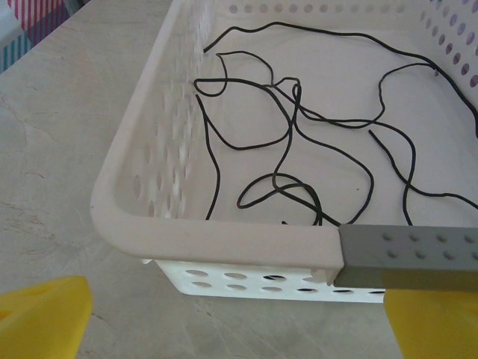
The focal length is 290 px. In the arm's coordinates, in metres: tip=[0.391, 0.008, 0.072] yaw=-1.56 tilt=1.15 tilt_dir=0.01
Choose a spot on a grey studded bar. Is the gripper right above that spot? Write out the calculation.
Grey studded bar: pixel (411, 258)
Going straight down, the gripper lands at: (237, 291)
Gap right in the image ≈ 0.040 m
Gap up in the image ≈ -0.004 m
Image right, in the arm's axes = (cos(yaw), sin(yaw)) = (cos(-1.56), sin(-1.56)) = (0.011, -1.000)
Image up, in the arm's axes = (-sin(yaw), cos(yaw)) = (1.000, 0.011)
Move = gap right * image right + gap up * image up = 0.040 * (0.011, -1.000) + (-0.004) * (1.000, 0.011) = (-0.004, -0.040) m
Target = tip + move = (0.391, 0.008) + (-0.004, -0.040) = (0.387, -0.032) m
Distance to move = sqrt((-0.004)^2 + (-0.040)^2) = 0.040 m
Lined up (within 0.02 m)? 0.040 >= 0.02, so no
